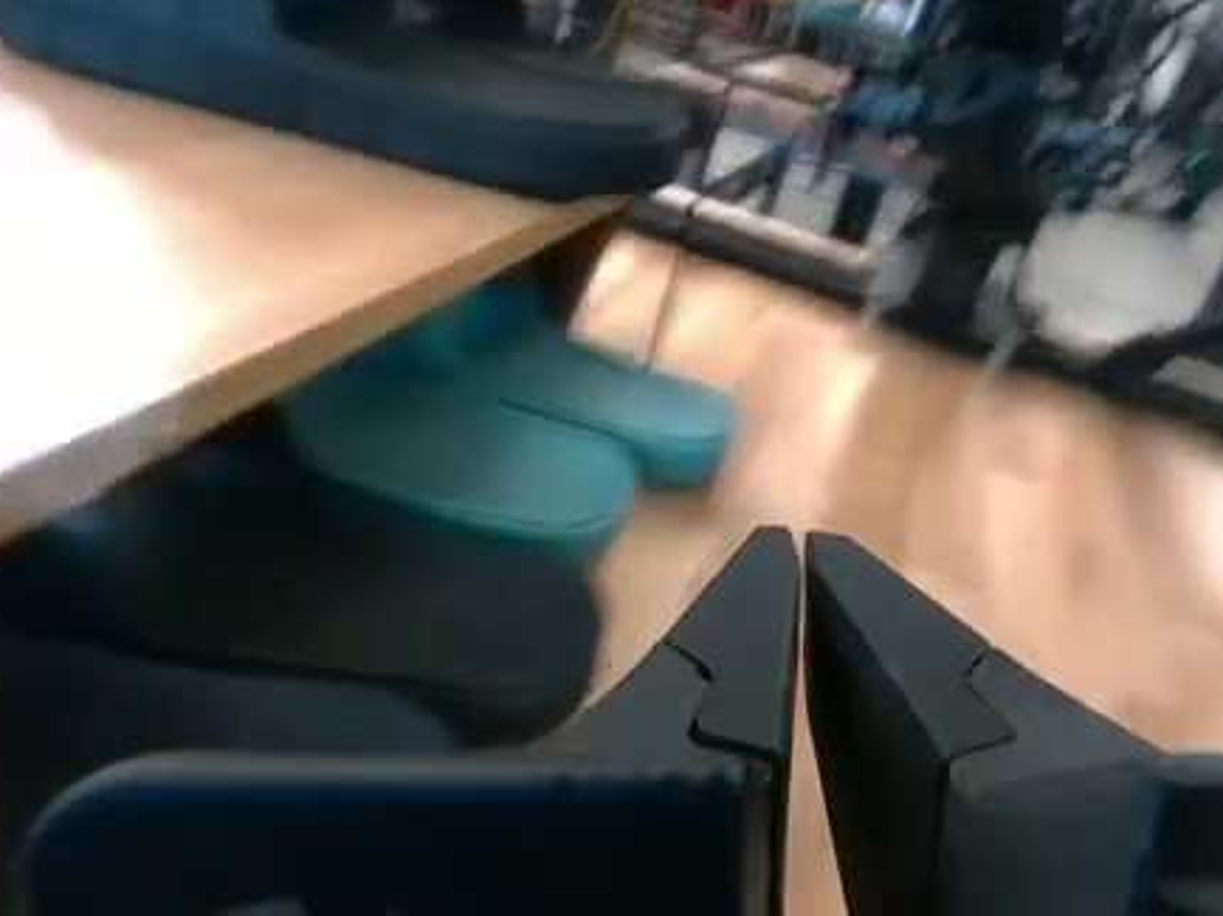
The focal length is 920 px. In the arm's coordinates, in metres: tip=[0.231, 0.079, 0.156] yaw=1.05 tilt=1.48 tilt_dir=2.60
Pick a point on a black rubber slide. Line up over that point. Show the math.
Black rubber slide: at (226, 4)
Where the gripper would land: below the picture
Gap right in the picture: about -0.176 m
Gap up in the picture: about 0.213 m
Picture right, in the arm's axes = (cos(yaw), sin(yaw)) = (cos(1.05), sin(1.05)) = (0.498, 0.867)
Picture up, in the arm's axes = (-sin(yaw), cos(yaw)) = (-0.867, 0.498)
Move = gap right * picture right + gap up * picture up = -0.176 * (0.498, 0.867) + 0.213 * (-0.867, 0.498) = (-0.272, -0.047) m
Target = tip + move = (0.231, 0.079) + (-0.272, -0.047) = (-0.041, 0.032) m
Length of the move = sqrt((-0.272)^2 + (-0.047)^2) = 0.276 m
Lined up already (within 0.02 m)? 0.276 >= 0.02, so no
